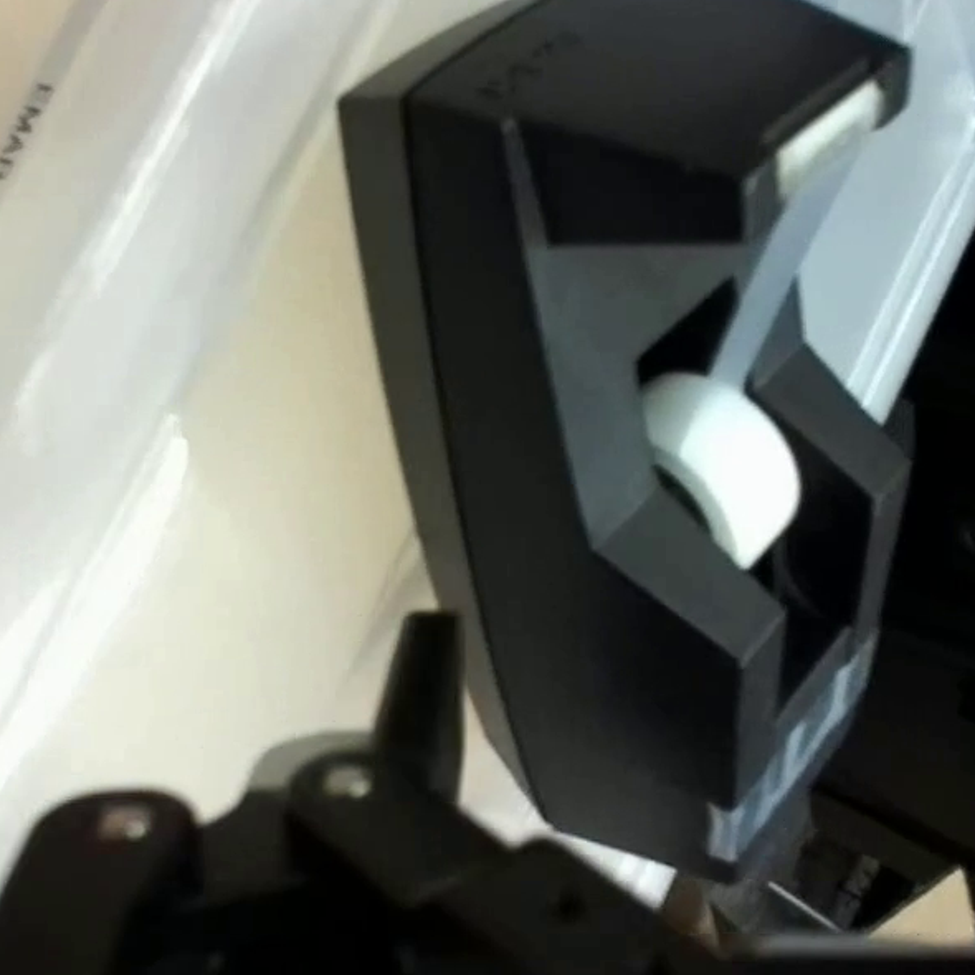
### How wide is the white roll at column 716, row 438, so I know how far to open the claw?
0.019 m or so.

